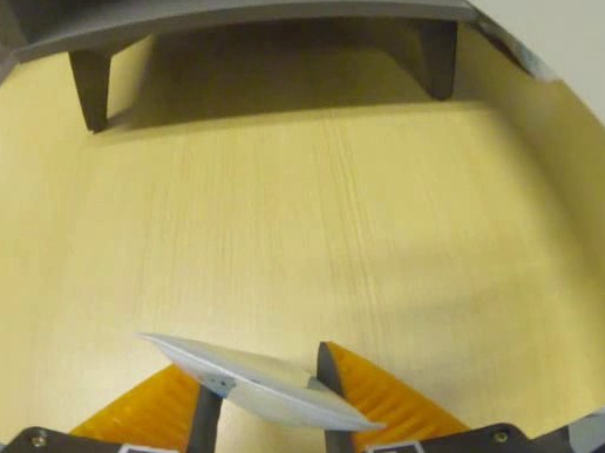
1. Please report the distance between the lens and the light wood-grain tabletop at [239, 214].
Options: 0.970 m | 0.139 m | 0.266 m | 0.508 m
0.266 m
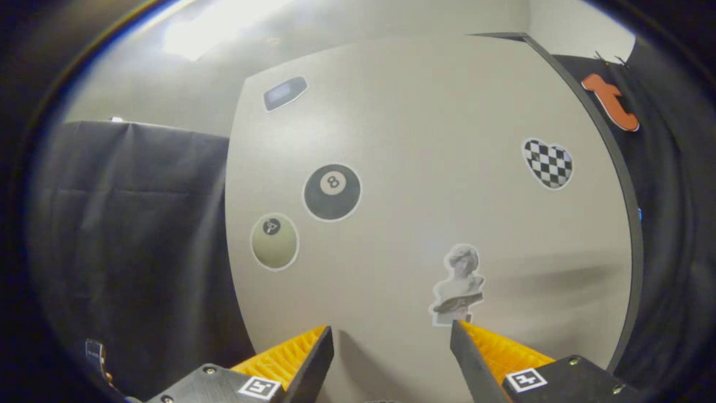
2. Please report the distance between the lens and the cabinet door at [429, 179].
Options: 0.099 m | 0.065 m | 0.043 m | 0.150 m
0.150 m
